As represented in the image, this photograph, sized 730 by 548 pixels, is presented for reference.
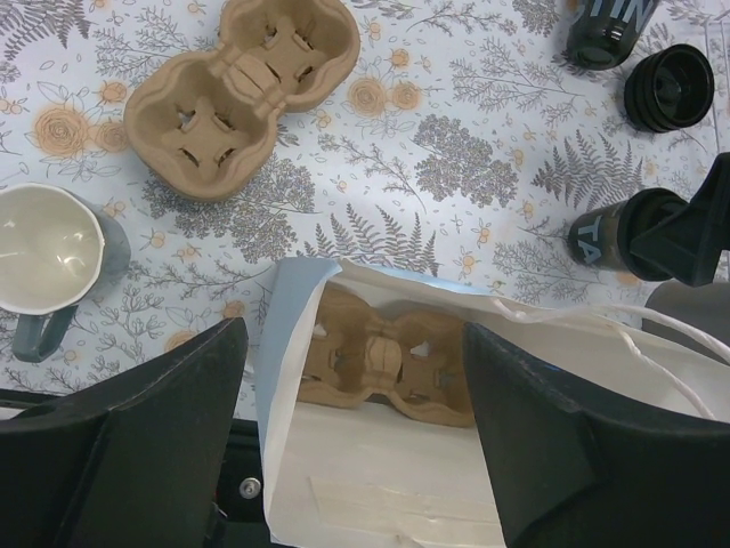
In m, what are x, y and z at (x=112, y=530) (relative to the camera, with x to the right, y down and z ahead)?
(-0.040, 0.042, 0.073)

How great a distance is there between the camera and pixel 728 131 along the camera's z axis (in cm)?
56.5

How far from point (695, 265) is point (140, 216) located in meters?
0.46

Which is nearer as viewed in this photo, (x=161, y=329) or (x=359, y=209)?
(x=161, y=329)

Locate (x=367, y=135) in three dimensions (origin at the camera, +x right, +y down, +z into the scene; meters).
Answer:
(0.012, -0.144, 0.450)

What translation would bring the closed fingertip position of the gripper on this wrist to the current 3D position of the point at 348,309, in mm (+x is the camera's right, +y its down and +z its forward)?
(-6, 11, 267)

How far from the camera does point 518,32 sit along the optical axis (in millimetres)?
490

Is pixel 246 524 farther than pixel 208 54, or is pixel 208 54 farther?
pixel 246 524

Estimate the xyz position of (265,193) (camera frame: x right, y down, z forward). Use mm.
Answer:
(-87, -81, 427)

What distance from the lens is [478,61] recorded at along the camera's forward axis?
0.48 meters

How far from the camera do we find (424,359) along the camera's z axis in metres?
0.45

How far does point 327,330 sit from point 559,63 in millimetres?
399

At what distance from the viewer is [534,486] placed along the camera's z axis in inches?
3.51

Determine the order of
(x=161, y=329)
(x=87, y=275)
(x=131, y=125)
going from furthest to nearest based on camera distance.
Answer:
(x=161, y=329) > (x=87, y=275) > (x=131, y=125)

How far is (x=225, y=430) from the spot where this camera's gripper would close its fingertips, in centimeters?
4.9

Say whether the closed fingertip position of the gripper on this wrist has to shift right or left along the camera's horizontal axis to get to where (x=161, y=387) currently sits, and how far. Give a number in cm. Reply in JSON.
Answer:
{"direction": "left", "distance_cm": 3.8}

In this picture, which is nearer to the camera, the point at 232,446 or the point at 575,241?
the point at 232,446

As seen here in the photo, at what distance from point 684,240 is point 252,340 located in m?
0.38

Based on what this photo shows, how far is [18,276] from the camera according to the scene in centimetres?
30.3

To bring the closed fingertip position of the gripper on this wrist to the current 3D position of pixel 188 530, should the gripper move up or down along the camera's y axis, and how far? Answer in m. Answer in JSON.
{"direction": "down", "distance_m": 0.040}

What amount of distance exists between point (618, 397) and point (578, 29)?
0.51 m

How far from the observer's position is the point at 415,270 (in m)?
0.46

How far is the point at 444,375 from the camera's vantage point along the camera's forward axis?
450 millimetres

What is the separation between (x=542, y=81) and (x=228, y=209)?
37.3cm

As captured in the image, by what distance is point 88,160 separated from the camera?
389 millimetres

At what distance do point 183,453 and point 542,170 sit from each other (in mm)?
498

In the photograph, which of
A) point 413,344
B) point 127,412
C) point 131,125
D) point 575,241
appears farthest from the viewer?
point 575,241
